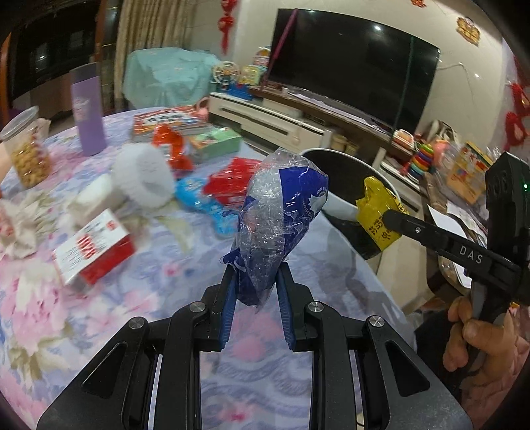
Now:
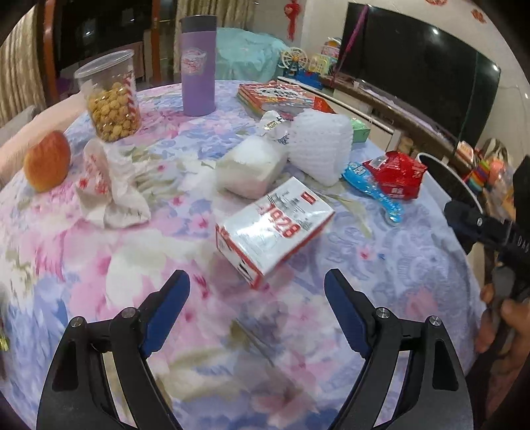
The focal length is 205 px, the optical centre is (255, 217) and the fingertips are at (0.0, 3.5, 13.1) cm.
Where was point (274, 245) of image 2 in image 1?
[77, 265]
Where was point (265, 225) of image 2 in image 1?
[77, 250]
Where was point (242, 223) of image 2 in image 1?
[64, 250]
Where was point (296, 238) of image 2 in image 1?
[91, 259]
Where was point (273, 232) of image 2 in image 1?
[80, 255]
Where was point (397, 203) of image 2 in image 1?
[231, 213]
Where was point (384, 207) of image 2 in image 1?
[215, 220]
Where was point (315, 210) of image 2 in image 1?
[112, 236]
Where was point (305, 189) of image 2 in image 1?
[111, 218]
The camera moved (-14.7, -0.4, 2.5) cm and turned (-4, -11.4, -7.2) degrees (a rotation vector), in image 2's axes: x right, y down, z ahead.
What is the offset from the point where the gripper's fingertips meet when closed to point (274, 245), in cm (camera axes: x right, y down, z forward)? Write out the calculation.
In image 1: (77, 265)
Lens distortion: too large to triangulate
Estimated depth ≈ 13.3 cm
Right of the camera = (x − centre x) × depth / focal length = (274 − 255) × 13.3 / 205 = 1.2 cm
Down from the camera = (y − centre y) × depth / focal length = (245 − 217) × 13.3 / 205 = 1.8 cm
Offset = (right, down, depth) − fingertips = (1.2, 1.8, 13.3) − (0.0, 3.5, 13.1) = (1.2, -1.7, 0.2) cm
Would the fingertips close on that exact spot? maybe
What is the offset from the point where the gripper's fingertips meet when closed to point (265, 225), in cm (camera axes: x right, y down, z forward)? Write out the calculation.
In image 1: (77, 250)
Lens distortion: too large to triangulate
Estimated depth ≈ 14.2 cm
Right of the camera = (x − centre x) × depth / focal length = (265 − 255) × 14.2 / 205 = 0.7 cm
Down from the camera = (y − centre y) × depth / focal length = (225 − 217) × 14.2 / 205 = 0.6 cm
Offset = (right, down, depth) − fingertips = (0.7, 0.6, 14.2) − (0.0, 3.5, 13.1) = (0.7, -2.9, 1.1) cm
Would the fingertips close on that exact spot? no
